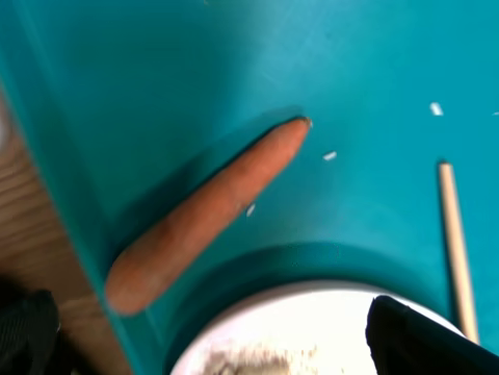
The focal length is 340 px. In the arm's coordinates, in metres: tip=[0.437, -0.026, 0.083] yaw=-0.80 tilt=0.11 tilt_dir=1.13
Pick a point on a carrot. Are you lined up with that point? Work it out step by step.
Carrot: at (151, 264)
Where the gripper would land: (216, 215)
Offset right in the picture ≈ -0.030 m
Offset up in the picture ≈ -0.024 m
Picture right, in the arm's axes = (cos(yaw), sin(yaw)) = (cos(-0.80), sin(-0.80)) = (0.697, -0.717)
Picture up, in the arm's axes = (-sin(yaw), cos(yaw)) = (0.717, 0.697)
Move = offset right · picture right + offset up · picture up = -0.030 · (0.697, -0.717) + (-0.024) · (0.717, 0.697) = (-0.038, 0.005) m
New position = tip + move = (0.437, -0.026) + (-0.038, 0.005) = (0.399, -0.021) m
Distance to move = √((-0.038)² + 0.005²) = 0.038 m
Lined up (within 0.02 m)? 0.038 ≥ 0.02, so no
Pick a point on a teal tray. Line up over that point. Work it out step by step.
Teal tray: at (148, 83)
Where the gripper would land: (216, 215)
Offset right in the picture ≈ -0.032 m
Offset up in the picture ≈ 0.056 m
Picture right, in the arm's axes = (cos(yaw), sin(yaw)) = (cos(-0.80), sin(-0.80)) = (0.697, -0.717)
Picture up, in the arm's axes = (-sin(yaw), cos(yaw)) = (0.717, 0.697)
Move = offset right · picture right + offset up · picture up = -0.032 · (0.697, -0.717) + 0.056 · (0.717, 0.697) = (0.018, 0.062) m
New position = tip + move = (0.437, -0.026) + (0.018, 0.062) = (0.455, 0.036) m
Distance to move = √(0.018² + 0.062²) = 0.065 m
Lined up before moving (within 0.02 m)? 0.065 ≥ 0.02, so no
